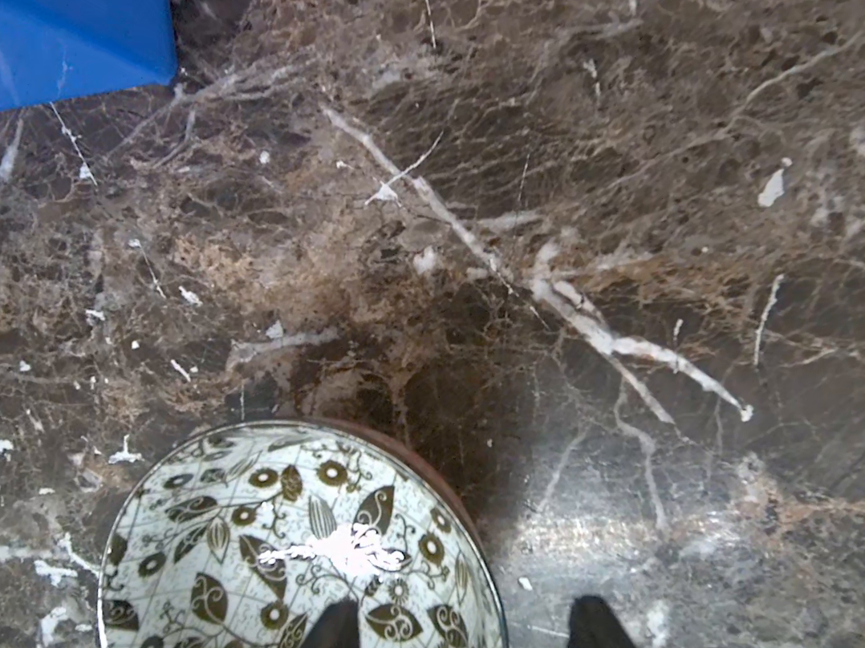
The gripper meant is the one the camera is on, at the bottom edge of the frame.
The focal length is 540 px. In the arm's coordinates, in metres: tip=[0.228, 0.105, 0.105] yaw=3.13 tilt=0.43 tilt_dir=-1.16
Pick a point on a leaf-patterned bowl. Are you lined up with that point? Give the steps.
Leaf-patterned bowl: at (282, 517)
Going straight down, the gripper lands at: (511, 449)
Error right in the picture ≈ -0.081 m
Error up in the picture ≈ -0.024 m
Picture right, in the arm's axes = (cos(yaw), sin(yaw)) = (cos(3.13), sin(3.13)) = (-1.000, 0.012)
Picture up, in the arm's axes = (-sin(yaw), cos(yaw)) = (-0.012, -1.000)
Move = error right · picture right + error up · picture up = -0.081 · (-1.000, 0.012) + (-0.024) · (-0.012, -1.000) = (0.081, 0.023) m
Target = tip + move = (0.228, 0.105) + (0.081, 0.023) = (0.309, 0.128) m
Distance to move = √(0.081² + 0.023²) = 0.084 m
Lined up (within 0.02 m)? 0.084 ≥ 0.02, so no
